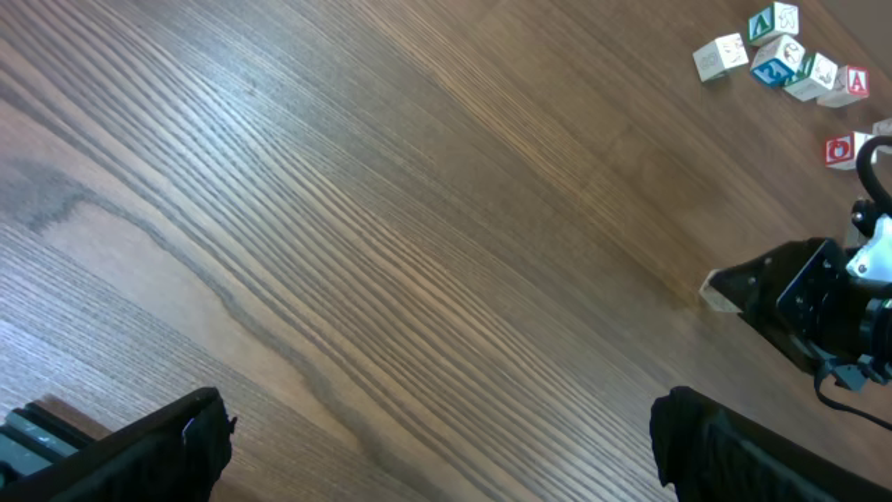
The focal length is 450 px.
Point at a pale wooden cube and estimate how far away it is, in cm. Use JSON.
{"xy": [813, 81], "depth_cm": 45.4}
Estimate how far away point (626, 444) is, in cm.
39.2
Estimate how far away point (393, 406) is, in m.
0.343
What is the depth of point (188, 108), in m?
0.324
